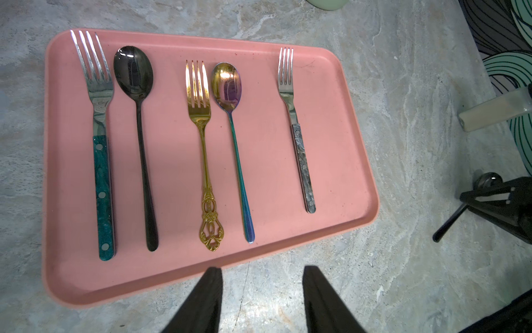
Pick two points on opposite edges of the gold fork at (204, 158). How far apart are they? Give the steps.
True size ≈ 22.0 cm
Opposite edges: (196, 64), (213, 251)
Apparent size = √((213 - 196)² + (251 - 64)²) = 188 px
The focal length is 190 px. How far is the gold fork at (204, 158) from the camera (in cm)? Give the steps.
Depth = focal length · true size / apparent size = 190 · 22.0 / 188 = 22.2 cm
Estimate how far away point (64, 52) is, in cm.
20.6
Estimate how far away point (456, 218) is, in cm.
33.1
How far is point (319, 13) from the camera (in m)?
0.343
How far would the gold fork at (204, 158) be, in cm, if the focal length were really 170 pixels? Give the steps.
Depth = focal length · true size / apparent size = 170 · 22.0 / 188 = 19.9 cm
